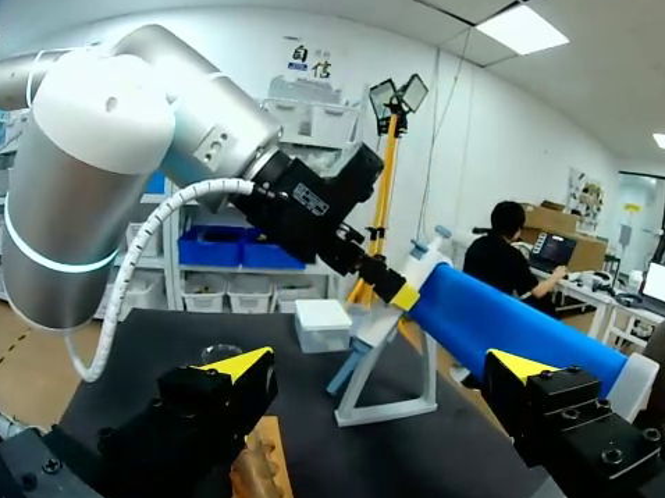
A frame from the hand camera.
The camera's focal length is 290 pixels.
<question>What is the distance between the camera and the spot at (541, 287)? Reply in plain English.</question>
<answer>I'd estimate 1.27 metres.</answer>
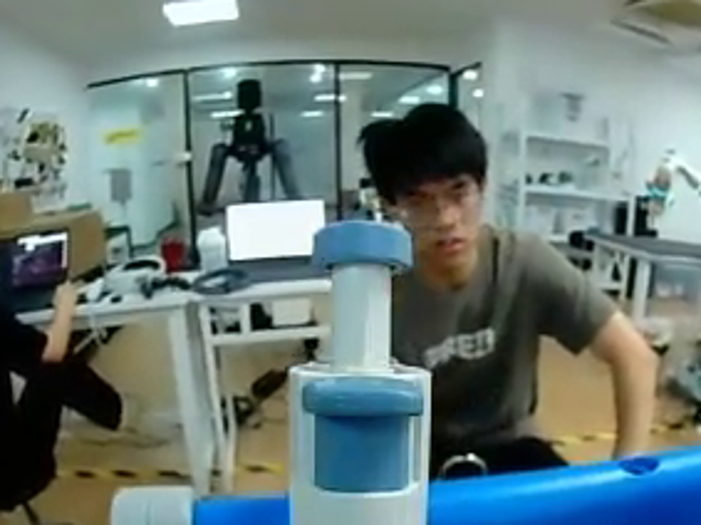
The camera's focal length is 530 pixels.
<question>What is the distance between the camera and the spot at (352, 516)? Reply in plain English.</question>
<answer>I'd estimate 0.07 metres.</answer>
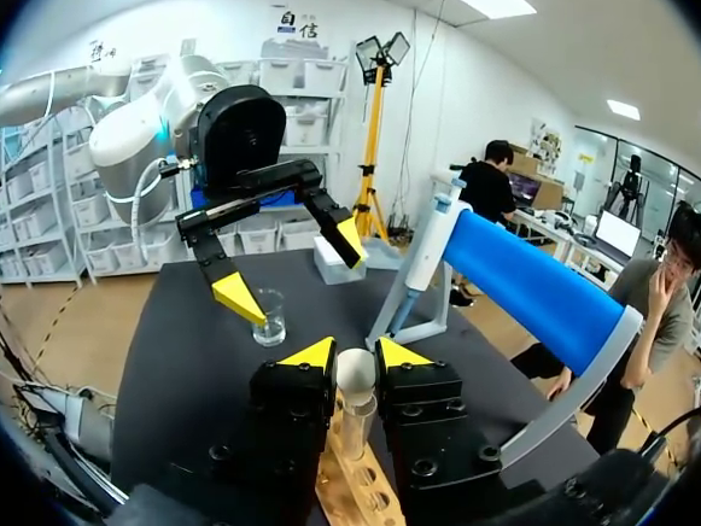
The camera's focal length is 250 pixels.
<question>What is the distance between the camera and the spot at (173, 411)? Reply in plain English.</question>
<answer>I'd estimate 0.26 metres.</answer>
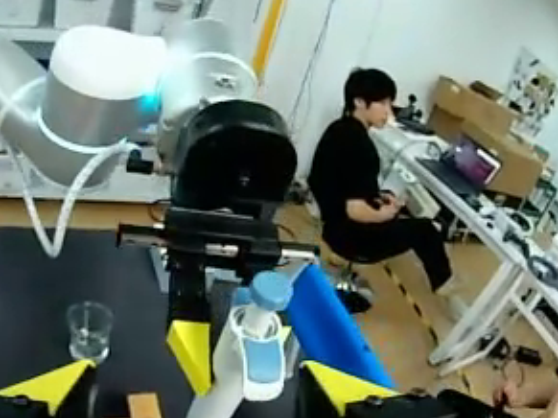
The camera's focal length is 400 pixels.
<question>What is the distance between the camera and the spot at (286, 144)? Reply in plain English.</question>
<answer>I'd estimate 0.23 metres.</answer>
